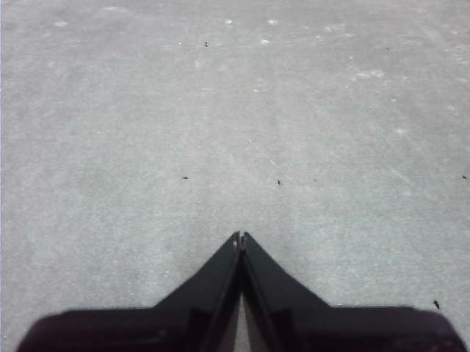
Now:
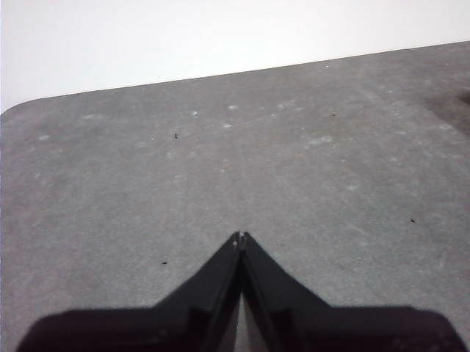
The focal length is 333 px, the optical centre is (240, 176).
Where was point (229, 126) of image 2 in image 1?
[267, 42]
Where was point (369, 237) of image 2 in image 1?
[413, 187]
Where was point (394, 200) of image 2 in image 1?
[447, 152]
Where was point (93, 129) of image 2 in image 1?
[115, 22]
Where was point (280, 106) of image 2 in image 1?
[328, 29]
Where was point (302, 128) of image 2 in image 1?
[350, 57]
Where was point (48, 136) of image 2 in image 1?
[66, 23]
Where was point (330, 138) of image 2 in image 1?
[381, 74]
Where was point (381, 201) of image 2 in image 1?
[432, 150]
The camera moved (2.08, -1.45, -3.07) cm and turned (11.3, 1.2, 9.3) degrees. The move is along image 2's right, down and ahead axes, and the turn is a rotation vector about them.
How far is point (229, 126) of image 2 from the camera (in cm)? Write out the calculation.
Same point in image 1: (267, 42)
Lens distortion: small
With the camera's turn undone = (267, 42) rotated by (-11.3, -1.2, -9.3) degrees = (243, 112)
Parallax in x = 243 − 229 = 14 px
Pixels from centre = 243 − 240 = 3 px
Depth = (focal length × move right − pixels from centre × move ahead) / parallax = (333 × 2.08 − 3 × (-3.07)) / 14 = (692.64 − (-9.21)) / 14 = 701.85 / 14 = 50.1 cm
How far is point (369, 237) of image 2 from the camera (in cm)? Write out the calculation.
Same point in image 1: (413, 187)
Lens distortion: small
With the camera's turn undone = (413, 187) rotated by (-11.3, -1.2, -9.3) degrees = (412, 225)
Parallax in x = 412 − 369 = 43 px
Pixels from centre = 412 − 240 = 172 px
Depth = (focal length × move right − pixels from centre × move ahead) / parallax = (333 × 2.08 − 172 × (-3.07)) / 43 = (692.64 − (-528.04)) / 43 = 1220.68 / 43 = 28.4 cm
